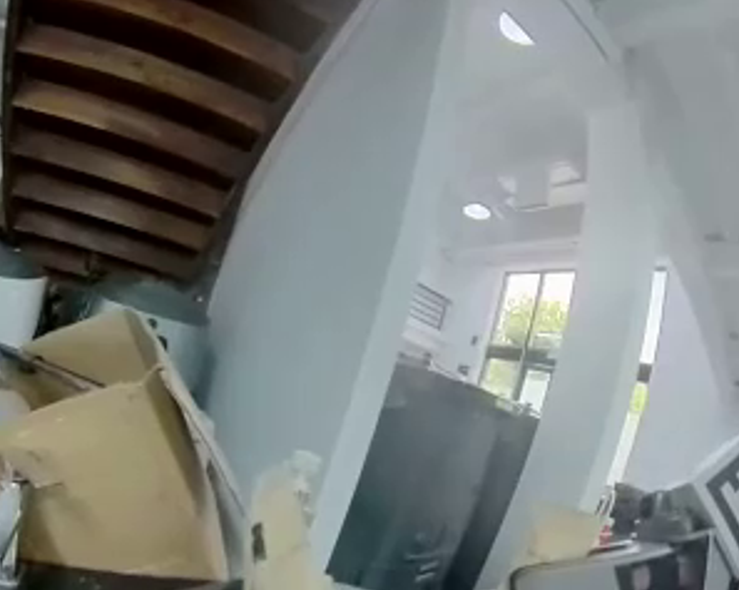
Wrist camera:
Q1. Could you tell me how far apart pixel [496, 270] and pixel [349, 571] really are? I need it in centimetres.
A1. 176.0 centimetres

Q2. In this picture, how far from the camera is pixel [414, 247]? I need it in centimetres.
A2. 98.3 centimetres

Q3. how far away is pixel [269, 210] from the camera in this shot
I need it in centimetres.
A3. 202.6 centimetres

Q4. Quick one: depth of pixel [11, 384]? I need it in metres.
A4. 0.546 metres

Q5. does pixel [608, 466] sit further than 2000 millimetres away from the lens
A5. No

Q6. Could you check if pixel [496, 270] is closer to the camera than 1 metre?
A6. No

